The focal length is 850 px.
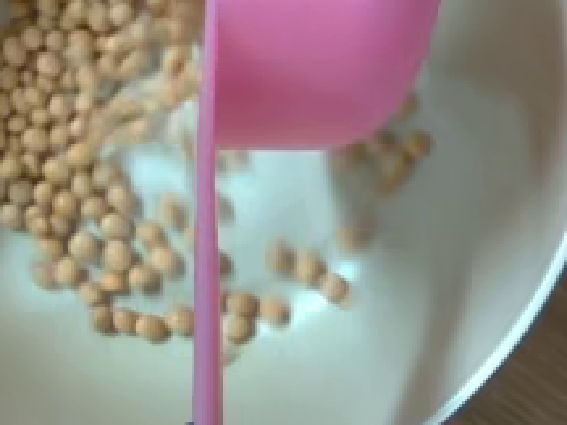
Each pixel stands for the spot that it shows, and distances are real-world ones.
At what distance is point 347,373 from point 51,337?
0.07m

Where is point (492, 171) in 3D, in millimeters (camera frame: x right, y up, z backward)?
(45, 9, -188)

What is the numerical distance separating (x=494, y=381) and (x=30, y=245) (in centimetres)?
13.5

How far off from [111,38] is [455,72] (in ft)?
0.28

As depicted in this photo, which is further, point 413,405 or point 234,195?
point 234,195

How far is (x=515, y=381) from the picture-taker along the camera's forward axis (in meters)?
0.25

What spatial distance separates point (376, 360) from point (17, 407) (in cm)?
7.8

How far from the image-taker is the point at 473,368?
0.488 ft

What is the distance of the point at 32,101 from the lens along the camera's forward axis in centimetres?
21.2

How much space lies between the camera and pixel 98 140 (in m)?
0.21

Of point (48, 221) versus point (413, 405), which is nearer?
point (413, 405)

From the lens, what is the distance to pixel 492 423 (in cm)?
24.7

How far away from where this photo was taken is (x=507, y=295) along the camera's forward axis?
0.521ft

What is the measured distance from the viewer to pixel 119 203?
209 millimetres

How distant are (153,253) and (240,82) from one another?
0.331 ft

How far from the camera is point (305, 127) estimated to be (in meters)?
0.12

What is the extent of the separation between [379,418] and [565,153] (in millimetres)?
59

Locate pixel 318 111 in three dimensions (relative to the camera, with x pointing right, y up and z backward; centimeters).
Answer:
(0.5, 1.4, -12.1)

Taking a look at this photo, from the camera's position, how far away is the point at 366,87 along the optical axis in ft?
0.39

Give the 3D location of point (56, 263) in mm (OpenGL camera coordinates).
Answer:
(-57, -13, -211)
